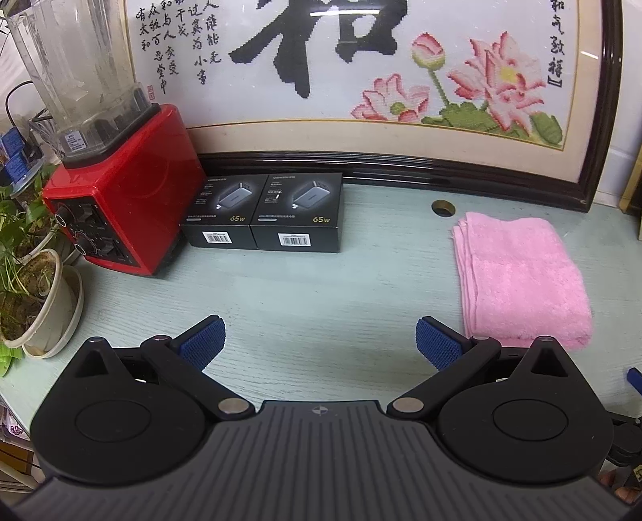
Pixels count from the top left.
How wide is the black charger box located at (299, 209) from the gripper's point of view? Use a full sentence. The black charger box located at (299, 209) is approximately 10.3 cm in width.
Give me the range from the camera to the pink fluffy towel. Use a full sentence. The camera is separated from the pink fluffy towel by 26.8 cm.
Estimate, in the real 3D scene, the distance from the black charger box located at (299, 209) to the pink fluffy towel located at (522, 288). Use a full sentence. The straight-line distance between the black charger box located at (299, 209) and the pink fluffy towel located at (522, 288) is 26.8 cm.
